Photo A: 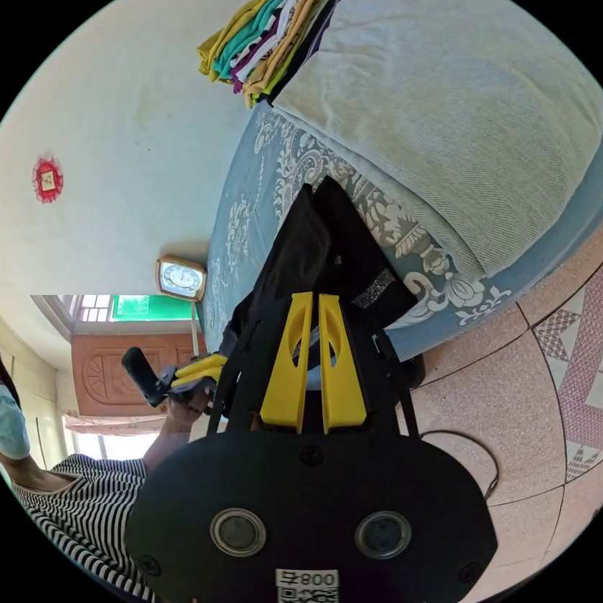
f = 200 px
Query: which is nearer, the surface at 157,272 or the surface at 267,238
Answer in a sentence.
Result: That would be the surface at 267,238.
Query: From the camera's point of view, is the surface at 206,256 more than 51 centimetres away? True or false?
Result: True.
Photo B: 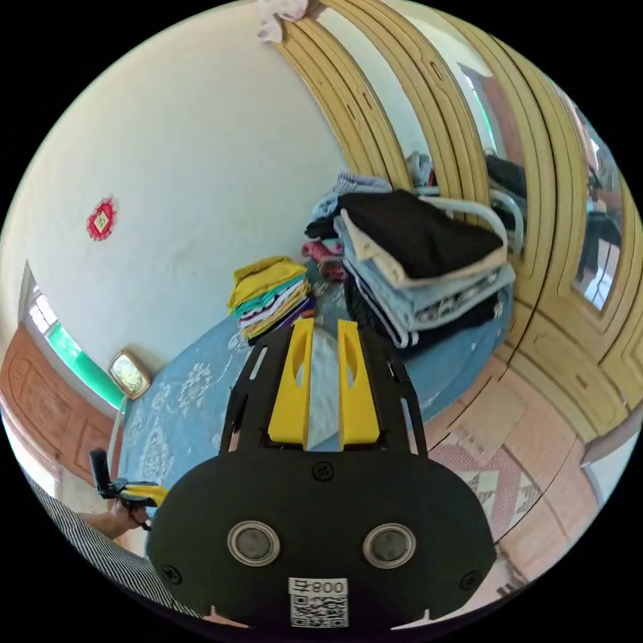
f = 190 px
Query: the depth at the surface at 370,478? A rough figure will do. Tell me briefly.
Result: Depth: 4 centimetres.
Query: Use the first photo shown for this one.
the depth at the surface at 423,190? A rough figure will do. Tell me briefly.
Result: Around 10 centimetres.
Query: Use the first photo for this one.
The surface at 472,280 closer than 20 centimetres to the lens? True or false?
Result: True.
